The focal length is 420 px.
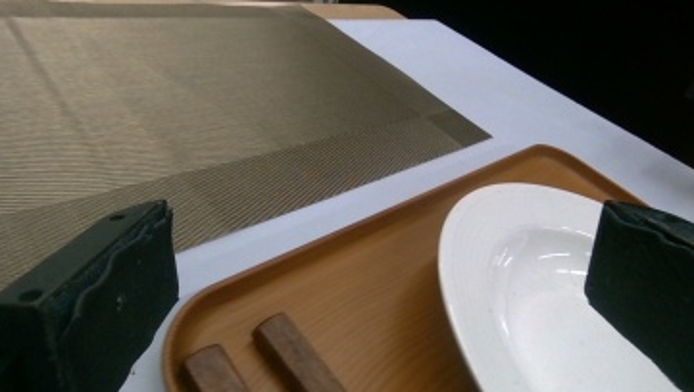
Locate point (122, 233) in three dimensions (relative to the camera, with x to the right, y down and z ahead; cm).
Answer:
(-3.9, 0.7, 7.2)

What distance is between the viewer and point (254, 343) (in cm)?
16.8

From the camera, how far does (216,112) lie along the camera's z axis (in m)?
0.290

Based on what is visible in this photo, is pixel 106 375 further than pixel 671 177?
No

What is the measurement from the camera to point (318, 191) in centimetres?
25.9

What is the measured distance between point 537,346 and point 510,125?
0.277 metres

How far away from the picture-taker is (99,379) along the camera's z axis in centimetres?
6.4

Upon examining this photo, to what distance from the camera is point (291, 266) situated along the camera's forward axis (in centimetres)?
19.7

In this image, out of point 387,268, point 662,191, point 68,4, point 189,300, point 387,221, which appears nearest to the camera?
point 189,300

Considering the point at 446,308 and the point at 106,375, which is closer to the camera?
the point at 106,375

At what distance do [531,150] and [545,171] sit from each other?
0.022 meters

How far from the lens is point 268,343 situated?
15.9 cm

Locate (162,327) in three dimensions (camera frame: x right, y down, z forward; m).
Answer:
(-0.074, 0.053, 0.163)

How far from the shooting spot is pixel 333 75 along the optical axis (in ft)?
1.295

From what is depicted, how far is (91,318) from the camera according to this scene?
0.201ft

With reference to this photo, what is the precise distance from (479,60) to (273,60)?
317 mm

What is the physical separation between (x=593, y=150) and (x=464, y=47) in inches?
9.45

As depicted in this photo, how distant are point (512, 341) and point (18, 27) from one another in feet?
1.253

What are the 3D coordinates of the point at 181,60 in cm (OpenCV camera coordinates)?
(-13.1, -10.7, 33.0)

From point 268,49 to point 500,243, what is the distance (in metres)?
0.282

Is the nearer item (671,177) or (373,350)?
(373,350)

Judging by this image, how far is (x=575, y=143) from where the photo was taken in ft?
1.476

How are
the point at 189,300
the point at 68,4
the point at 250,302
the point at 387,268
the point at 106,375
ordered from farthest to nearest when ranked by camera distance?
the point at 68,4
the point at 387,268
the point at 250,302
the point at 189,300
the point at 106,375
